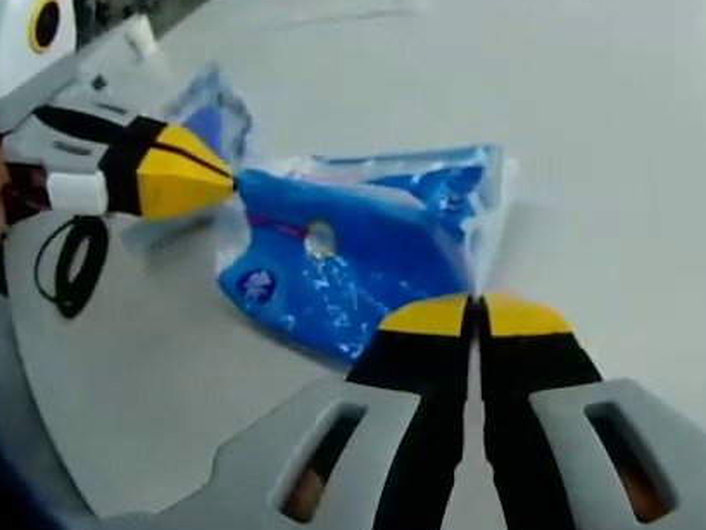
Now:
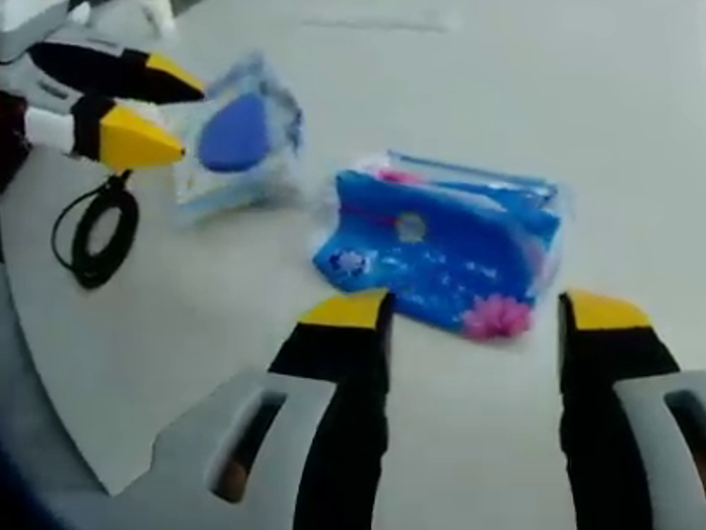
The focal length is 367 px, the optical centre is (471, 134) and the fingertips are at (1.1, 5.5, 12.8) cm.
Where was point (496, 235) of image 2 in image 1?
[414, 235]
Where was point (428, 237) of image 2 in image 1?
[339, 246]
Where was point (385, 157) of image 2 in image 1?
[309, 162]
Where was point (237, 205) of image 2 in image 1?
[187, 225]
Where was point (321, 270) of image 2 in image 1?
[229, 296]
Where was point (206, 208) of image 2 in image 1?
[160, 229]
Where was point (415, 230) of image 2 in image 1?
[323, 240]
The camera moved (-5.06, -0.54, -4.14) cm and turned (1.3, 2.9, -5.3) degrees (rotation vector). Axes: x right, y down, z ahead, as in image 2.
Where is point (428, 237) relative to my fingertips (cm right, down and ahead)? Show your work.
Same point in image 1: (339, 246)
Lens distortion: small
Without the rotation = (339, 246) rotated by (-1.3, -2.9, 5.3) degrees = (306, 244)
Parallax in x = 306 - 428 = -122 px
Pixels from centre = 306 - 471 = -165 px
Depth = (focal length * move right - pixels from centre * move ahead) / parallax = (367 * (-5.06) - (-165) * (-4.14)) / (-122) = (-1857.02 - 683.1) / (-122) = -2540.12 / (-122) = 20.8 cm
Right of the camera ≈ -2.5 cm
Down from the camera ≈ 6.0 cm
Offset = (right, down, depth) - fingertips = (-2.5, 6.0, 20.8) - (1.1, 5.5, 12.8) = (-3.6, 0.5, 8.0) cm
Would the fingertips close on that exact spot? no
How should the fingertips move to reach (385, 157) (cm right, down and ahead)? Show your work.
Same point in image 1: (309, 162)
Lens distortion: too large to triangulate
Estimated depth ≈ 25.6 cm
Right of the camera = (x - centre x) * depth / focal length = (385 - 471) * 25.6 / 367 = -6.0 cm
Down from the camera = (y - centre y) * depth / focal length = (157 - 134) * 25.6 / 367 = 1.6 cm
Offset = (right, down, depth) - fingertips = (-6.0, 1.6, 25.6) - (1.1, 5.5, 12.8) = (-7.1, -3.9, 12.8) cm
Would the fingertips close on that exact spot? no
